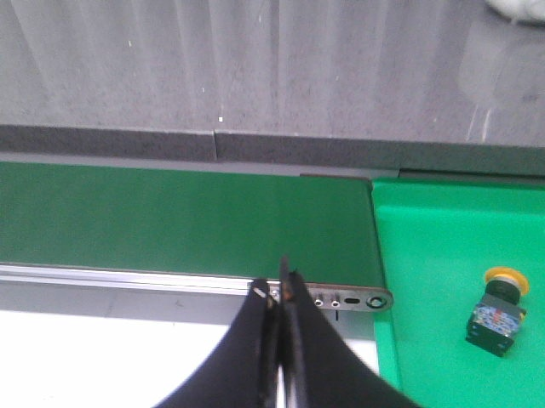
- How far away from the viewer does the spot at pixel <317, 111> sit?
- The spot at pixel <317, 111> sits about 53.1 cm away.
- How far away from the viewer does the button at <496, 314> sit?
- The button at <496, 314> sits about 36.7 cm away.
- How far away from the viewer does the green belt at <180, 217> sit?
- The green belt at <180, 217> sits about 41.2 cm away.
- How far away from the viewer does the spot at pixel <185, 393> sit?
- The spot at pixel <185, 393> sits about 6.5 cm away.
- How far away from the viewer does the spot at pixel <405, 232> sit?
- The spot at pixel <405, 232> sits about 49.5 cm away.
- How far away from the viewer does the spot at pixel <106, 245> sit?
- The spot at pixel <106, 245> sits about 38.1 cm away.
